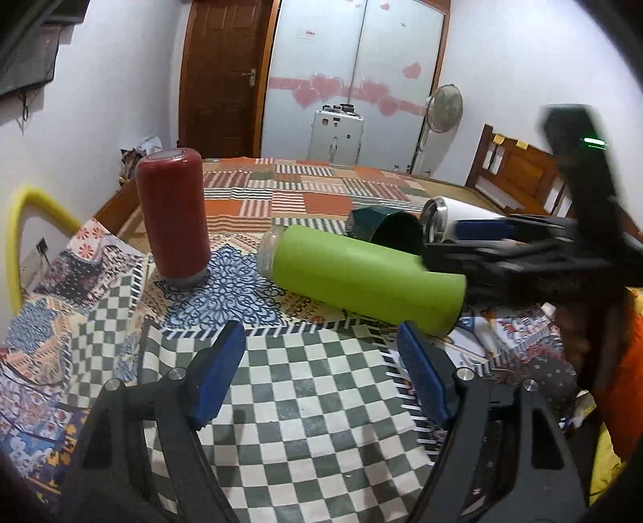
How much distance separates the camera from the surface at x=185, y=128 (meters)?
2.08 m
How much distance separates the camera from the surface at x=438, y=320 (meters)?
0.17 m
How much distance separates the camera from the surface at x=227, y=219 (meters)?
0.68 m
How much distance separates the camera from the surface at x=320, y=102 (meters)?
1.74 m
